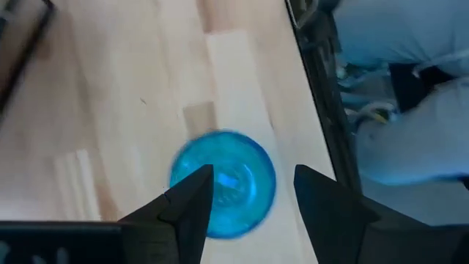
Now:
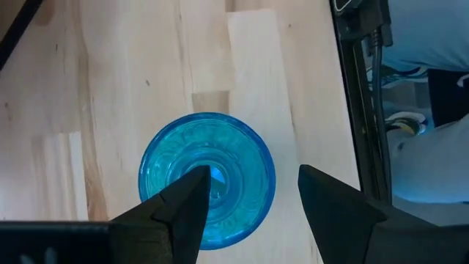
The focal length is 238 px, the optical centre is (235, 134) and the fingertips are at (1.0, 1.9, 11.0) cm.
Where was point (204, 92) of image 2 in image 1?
[194, 105]
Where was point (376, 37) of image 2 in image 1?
[328, 46]
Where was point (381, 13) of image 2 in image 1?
[329, 27]
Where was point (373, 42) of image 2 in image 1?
[327, 51]
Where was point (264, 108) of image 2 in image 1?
[245, 113]
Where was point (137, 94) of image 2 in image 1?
[134, 112]
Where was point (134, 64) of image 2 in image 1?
[129, 86]
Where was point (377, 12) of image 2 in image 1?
[326, 27]
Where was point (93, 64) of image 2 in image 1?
[91, 88]
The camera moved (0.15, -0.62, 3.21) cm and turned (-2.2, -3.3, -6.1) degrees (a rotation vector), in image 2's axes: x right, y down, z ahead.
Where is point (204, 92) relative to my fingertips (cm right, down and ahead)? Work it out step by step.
In image 1: (194, 105)
Lens distortion: small
Without the rotation = (194, 105) rotated by (2.2, 3.3, 6.1) degrees = (212, 92)
Shift in x = 212 - 204 = 8 px, too small to triangulate
Estimated depth: about 19.0 cm
Right of the camera = (x - centre x) * depth / focal length = (204 - 235) * 19.0 / 238 = -2.5 cm
Down from the camera = (y - centre y) * depth / focal length = (92 - 134) * 19.0 / 238 = -3.4 cm
From the fingertips = (right, down, depth) - fingertips = (-2.5, -3.4, 19.0) - (1.0, 1.9, 11.0) = (-3.5, -5.3, 8.0) cm
Between the fingers? no
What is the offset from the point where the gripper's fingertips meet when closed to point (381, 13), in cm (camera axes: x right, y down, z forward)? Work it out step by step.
In image 1: (329, 27)
Lens distortion: small
Without the rotation = (329, 27) rotated by (2.2, 3.3, 6.1) degrees = (359, 25)
Shift in x = 359 - 381 = -22 px
Pixels from centre = 359 - 235 = 124 px
Depth = (focal length * move right - pixels from centre * move ahead) / shift = (238 * 0.15 - 124 * 3.21) / (-22) = (35.7 - 398.04) / (-22) = -362.34 / (-22) = 16.5 cm
Right of the camera = (x - centre x) * depth / focal length = (381 - 235) * 16.5 / 238 = 10.1 cm
Down from the camera = (y - centre y) * depth / focal length = (13 - 134) * 16.5 / 238 = -8.4 cm
From the fingertips = (right, down, depth) - fingertips = (10.1, -8.4, 16.5) - (1.0, 1.9, 11.0) = (9.1, -10.3, 5.5) cm
Between the fingers? no
